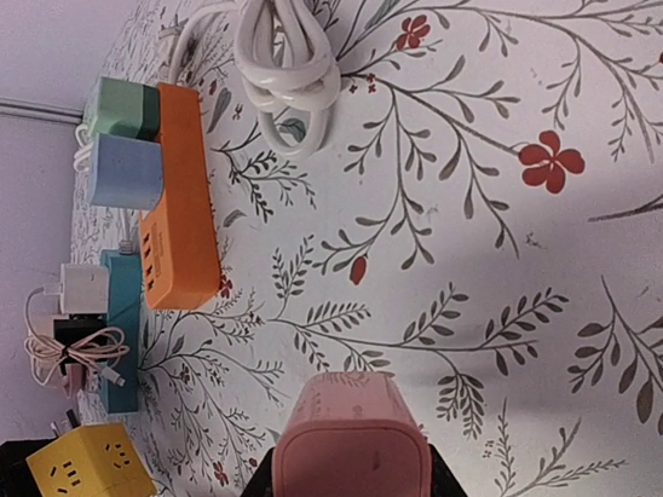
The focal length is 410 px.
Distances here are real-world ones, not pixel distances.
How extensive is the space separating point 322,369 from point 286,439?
4.05 inches

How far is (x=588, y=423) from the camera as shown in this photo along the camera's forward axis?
0.294 feet

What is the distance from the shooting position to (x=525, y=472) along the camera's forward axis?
0.331 feet

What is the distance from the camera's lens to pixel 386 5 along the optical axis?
0.496 feet

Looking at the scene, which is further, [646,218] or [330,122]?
[330,122]

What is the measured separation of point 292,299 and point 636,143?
147 millimetres

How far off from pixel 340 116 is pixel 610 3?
113 millimetres

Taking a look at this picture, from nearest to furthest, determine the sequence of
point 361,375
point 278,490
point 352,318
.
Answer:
1. point 278,490
2. point 361,375
3. point 352,318

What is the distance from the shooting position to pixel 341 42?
0.17 meters

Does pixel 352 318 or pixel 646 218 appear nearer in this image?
pixel 646 218

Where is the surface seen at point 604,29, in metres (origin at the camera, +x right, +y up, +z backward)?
(0.078, 0.064, -0.089)

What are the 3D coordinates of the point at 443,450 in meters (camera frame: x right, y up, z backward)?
(0.037, -0.067, -0.122)

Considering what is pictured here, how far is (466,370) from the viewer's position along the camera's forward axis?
12.0cm

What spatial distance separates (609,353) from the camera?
0.09 meters

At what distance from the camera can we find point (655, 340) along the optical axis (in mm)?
79

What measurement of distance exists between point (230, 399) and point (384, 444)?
0.584 ft

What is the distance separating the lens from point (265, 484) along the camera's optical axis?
7.3 cm

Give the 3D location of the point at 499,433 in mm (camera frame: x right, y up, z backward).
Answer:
(50, -56, -109)

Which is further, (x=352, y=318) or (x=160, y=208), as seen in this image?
(x=160, y=208)

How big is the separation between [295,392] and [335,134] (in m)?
0.11

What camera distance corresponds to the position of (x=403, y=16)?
145 mm

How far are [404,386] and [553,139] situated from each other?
0.307 feet

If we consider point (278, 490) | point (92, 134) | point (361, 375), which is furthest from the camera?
point (92, 134)
